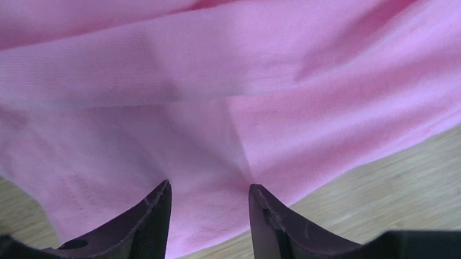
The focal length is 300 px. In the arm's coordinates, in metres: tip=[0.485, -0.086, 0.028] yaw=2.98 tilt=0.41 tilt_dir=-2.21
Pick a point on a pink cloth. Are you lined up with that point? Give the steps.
Pink cloth: at (215, 80)
Going straight down, the gripper lands at: (209, 180)
Gap right in the picture: about 0.001 m
Gap up in the picture: about 0.054 m
Picture right, in the arm's axes = (cos(yaw), sin(yaw)) = (cos(2.98), sin(2.98)) = (-0.987, 0.161)
Picture up, in the arm's axes = (-sin(yaw), cos(yaw)) = (-0.161, -0.987)
Move = gap right * picture right + gap up * picture up = 0.001 * (-0.987, 0.161) + 0.054 * (-0.161, -0.987) = (-0.010, -0.053) m
Goal = tip + move = (0.485, -0.086) + (-0.010, -0.053) = (0.475, -0.139) m
Length of the move = sqrt((-0.010)^2 + (-0.053)^2) = 0.054 m
Lined up (within 0.02 m)? 0.054 >= 0.02, so no
